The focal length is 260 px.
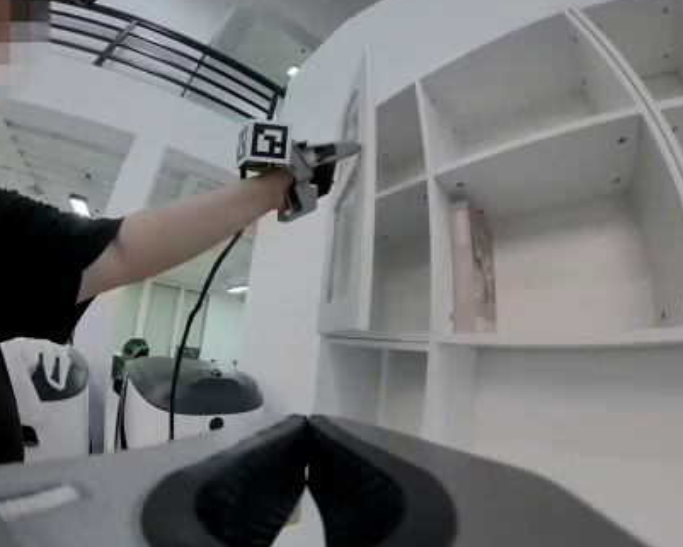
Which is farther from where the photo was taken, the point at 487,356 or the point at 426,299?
the point at 426,299

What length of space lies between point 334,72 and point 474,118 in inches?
51.77

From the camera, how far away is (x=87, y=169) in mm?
1781

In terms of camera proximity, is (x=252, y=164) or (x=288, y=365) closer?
(x=252, y=164)

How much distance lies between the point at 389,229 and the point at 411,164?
0.902 feet

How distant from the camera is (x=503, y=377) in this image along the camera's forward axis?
508mm

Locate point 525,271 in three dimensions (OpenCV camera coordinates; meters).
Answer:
(0.420, -0.008, 0.534)

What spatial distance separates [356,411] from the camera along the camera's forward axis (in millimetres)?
641

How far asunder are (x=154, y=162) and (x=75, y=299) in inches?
61.14

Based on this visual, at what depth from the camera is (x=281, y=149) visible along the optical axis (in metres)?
0.35

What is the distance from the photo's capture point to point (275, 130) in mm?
340

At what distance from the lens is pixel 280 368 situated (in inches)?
44.81

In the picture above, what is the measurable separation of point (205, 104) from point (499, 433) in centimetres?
269.2

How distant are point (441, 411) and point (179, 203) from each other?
0.54 m

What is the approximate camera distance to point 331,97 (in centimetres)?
144.3

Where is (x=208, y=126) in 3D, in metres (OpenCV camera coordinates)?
(-0.937, -1.089, 1.592)

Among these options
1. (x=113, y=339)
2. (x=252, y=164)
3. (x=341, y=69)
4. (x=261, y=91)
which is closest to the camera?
(x=252, y=164)

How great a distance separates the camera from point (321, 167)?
42.3cm

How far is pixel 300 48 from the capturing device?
11.034ft

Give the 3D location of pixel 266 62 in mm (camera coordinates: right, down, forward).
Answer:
(-1124, -3506, 3471)

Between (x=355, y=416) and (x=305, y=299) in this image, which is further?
(x=305, y=299)

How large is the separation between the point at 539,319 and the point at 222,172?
1.97 m

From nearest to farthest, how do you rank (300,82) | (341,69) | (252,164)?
(252,164)
(341,69)
(300,82)
